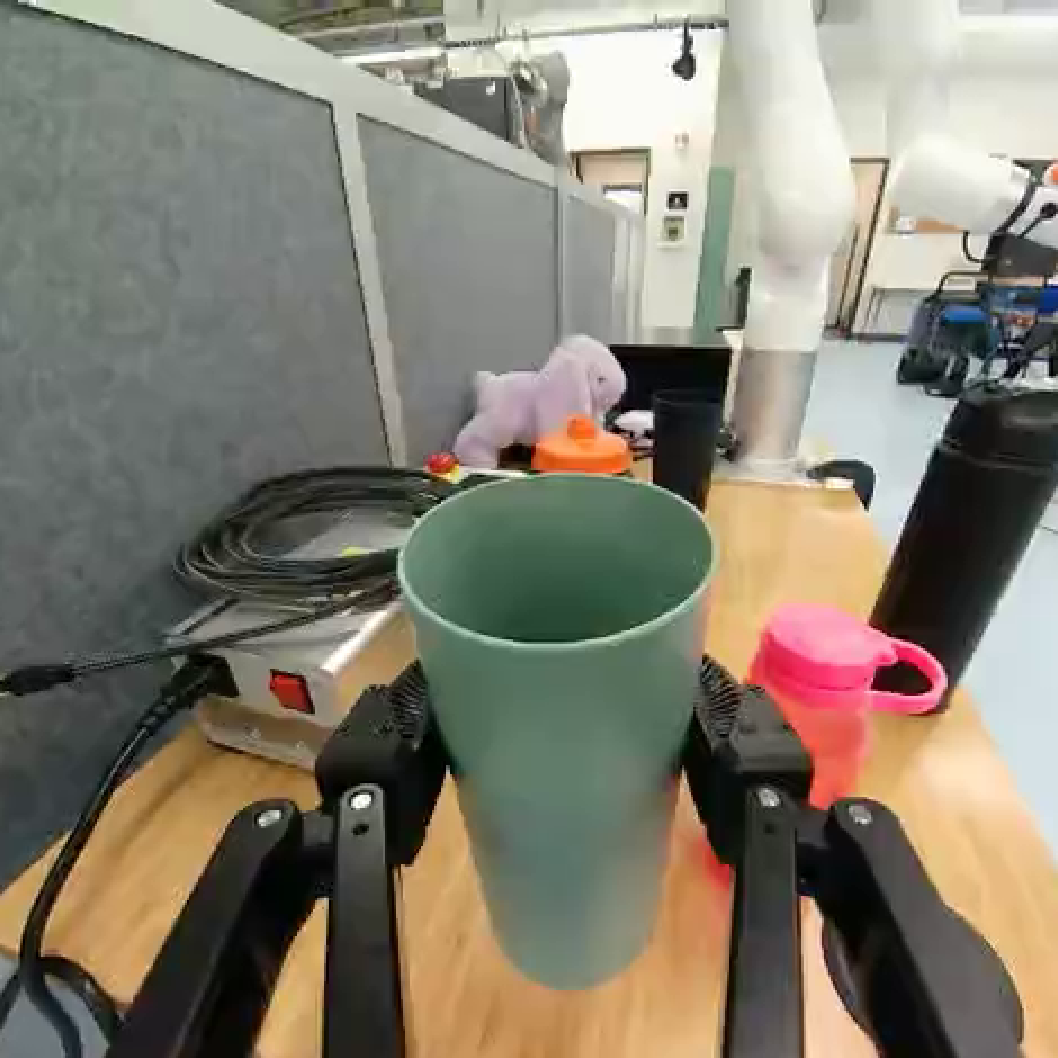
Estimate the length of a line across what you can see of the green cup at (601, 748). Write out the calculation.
Physical size ≈ 15.0 cm
Endpoints: (537, 475), (646, 938)
Apparent size = √((646 − 537)² + (938 − 475)²) = 476 px
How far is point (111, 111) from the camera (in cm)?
34.0
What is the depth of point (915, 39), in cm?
64.7
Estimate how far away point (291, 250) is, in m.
0.51
